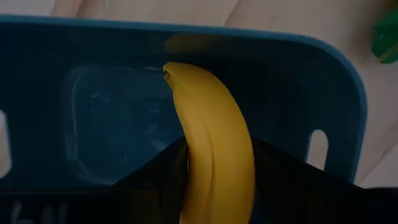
the dark teal tupperware at (335, 93) L-R distance from jaws (cm): 4 right
the dark teal tupperware at (335, 93) up/down offset (gripper frame) (cm): 4 up
the yellow banana at (211, 143) target offset from the fingertips (cm): 1 left, then 1 up, then 2 back
depth reading for the dark teal tupperware at (335, 93) (cm): 8
